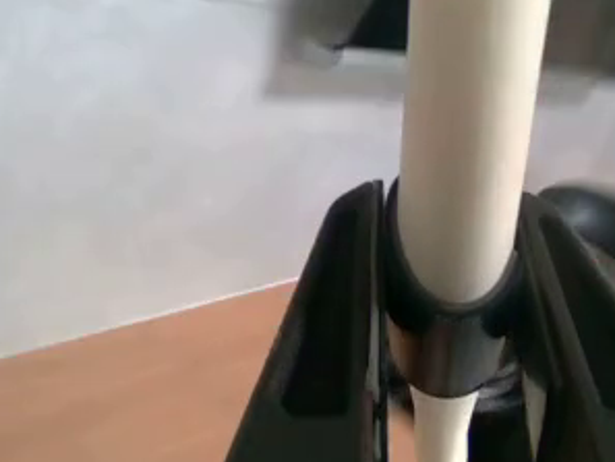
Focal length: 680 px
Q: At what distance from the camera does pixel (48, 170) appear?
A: About 67.4cm
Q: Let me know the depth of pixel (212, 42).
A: About 70.8cm
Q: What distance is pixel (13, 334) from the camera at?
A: About 74.4cm
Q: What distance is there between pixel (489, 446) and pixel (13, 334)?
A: About 54.9cm
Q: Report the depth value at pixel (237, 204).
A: About 87.4cm
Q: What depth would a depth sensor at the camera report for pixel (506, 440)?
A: About 81.1cm
